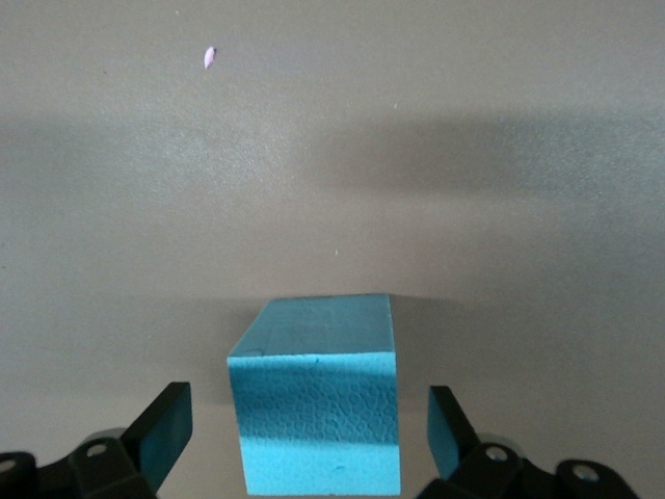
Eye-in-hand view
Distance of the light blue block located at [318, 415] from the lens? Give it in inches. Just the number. 5.7
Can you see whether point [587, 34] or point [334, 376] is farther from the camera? point [587, 34]
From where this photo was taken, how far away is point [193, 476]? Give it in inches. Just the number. 9.1
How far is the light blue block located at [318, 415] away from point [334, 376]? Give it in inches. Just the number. 0.6
